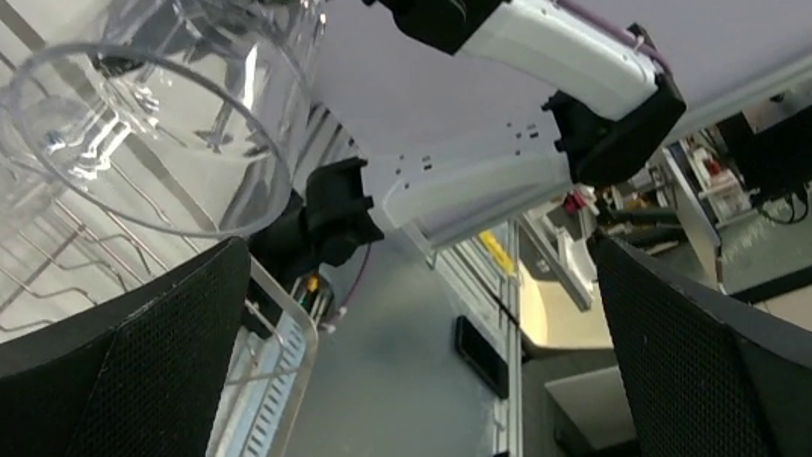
Question: Going 97 mm along the direction the fingers point: short of the dish rack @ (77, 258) still? Return JSON.
Answer: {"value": true}

Question: Does the end effector need a leftward or rightward shift to align with the dish rack? Return JSON.
Answer: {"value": "left"}

